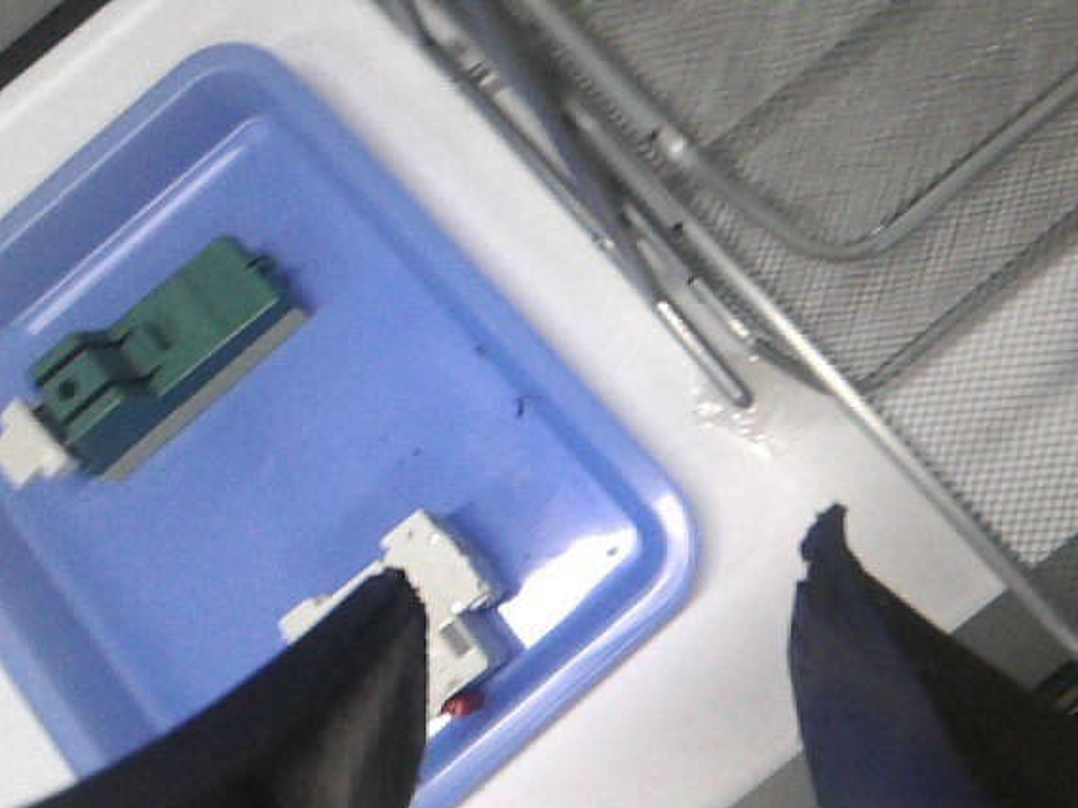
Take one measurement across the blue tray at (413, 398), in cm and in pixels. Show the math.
True size ≈ 25.7 cm
Edges: (25, 692), (488, 283)
Apparent size = √((488 - 25)² + (692 - 283)²) = 618 px
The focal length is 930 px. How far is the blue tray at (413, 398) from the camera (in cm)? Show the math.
Depth = focal length · true size / apparent size = 930 · 25.7 / 618 = 38.7 cm
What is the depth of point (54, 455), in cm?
39.2
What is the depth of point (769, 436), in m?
0.392
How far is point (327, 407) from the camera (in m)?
0.419
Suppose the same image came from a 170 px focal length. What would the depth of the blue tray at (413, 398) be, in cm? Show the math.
Depth = focal length · true size / apparent size = 170 · 25.7 / 618 = 7.1 cm
